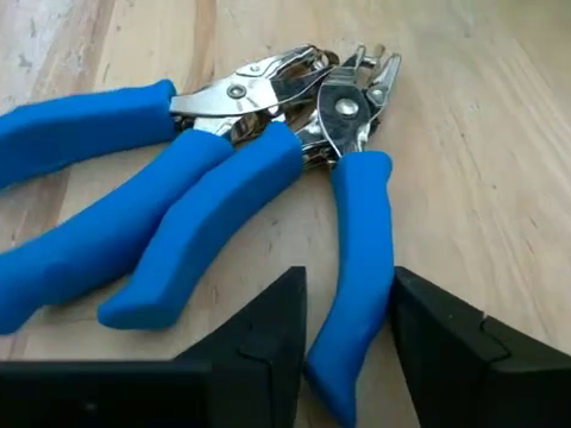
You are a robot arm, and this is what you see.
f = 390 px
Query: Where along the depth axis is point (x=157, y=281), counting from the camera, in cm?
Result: It's about 8.3 cm away.
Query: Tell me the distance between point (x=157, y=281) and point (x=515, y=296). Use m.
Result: Straight line: 0.092 m.
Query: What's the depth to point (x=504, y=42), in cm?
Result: The depth is 15.6 cm.
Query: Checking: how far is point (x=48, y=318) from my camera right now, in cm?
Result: Estimated at 9.6 cm.
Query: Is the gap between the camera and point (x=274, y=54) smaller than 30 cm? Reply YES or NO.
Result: YES
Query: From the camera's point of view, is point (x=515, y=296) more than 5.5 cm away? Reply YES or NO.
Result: YES
